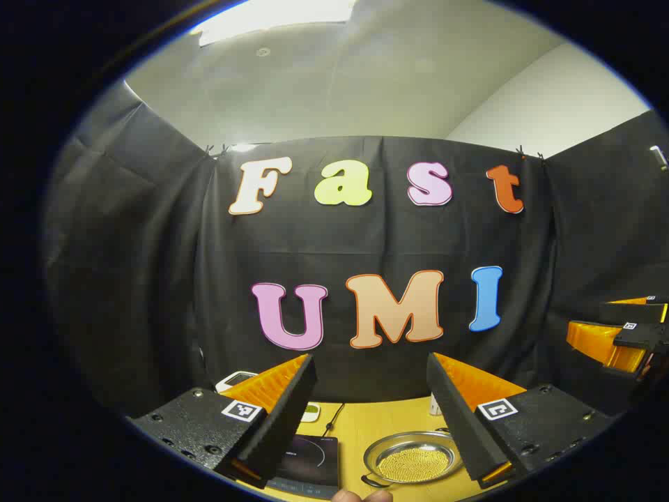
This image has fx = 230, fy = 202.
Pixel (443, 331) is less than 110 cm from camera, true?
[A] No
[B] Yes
B

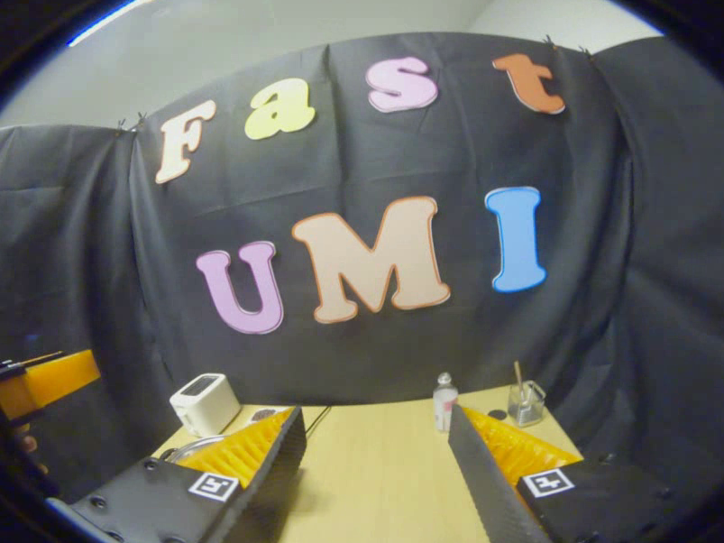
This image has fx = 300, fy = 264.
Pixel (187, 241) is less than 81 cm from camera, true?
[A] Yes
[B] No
A

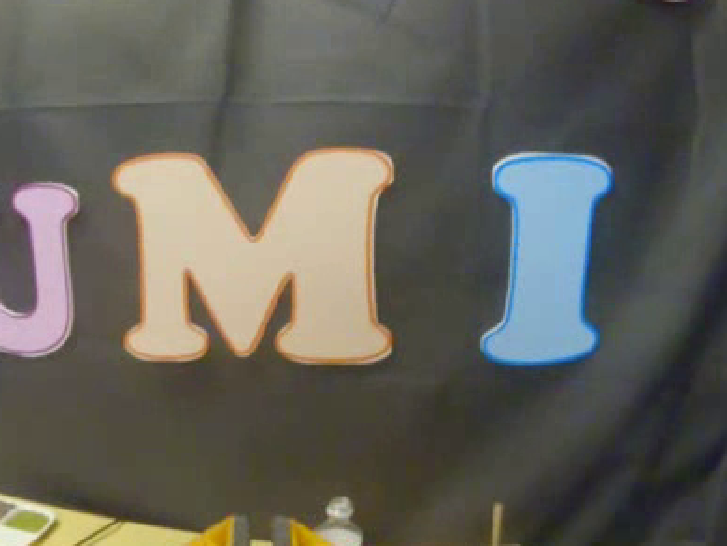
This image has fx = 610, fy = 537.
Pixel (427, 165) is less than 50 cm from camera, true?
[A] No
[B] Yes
A

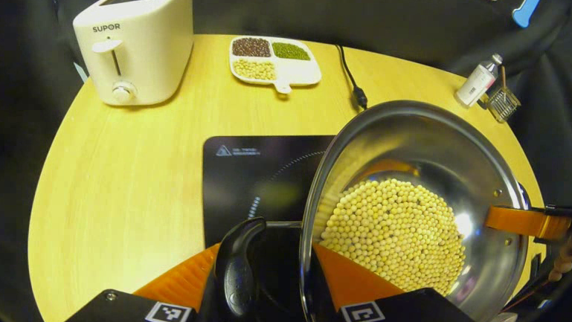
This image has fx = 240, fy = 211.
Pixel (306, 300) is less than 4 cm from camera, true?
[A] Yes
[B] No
B

